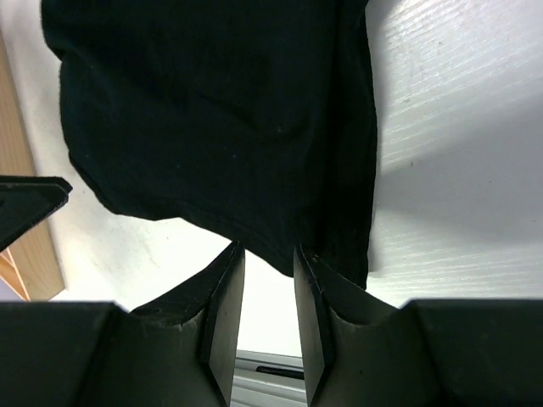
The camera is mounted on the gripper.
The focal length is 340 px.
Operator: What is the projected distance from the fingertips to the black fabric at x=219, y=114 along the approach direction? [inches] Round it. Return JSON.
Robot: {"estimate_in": 2}
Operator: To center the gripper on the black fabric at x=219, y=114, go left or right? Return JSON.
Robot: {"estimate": "left"}
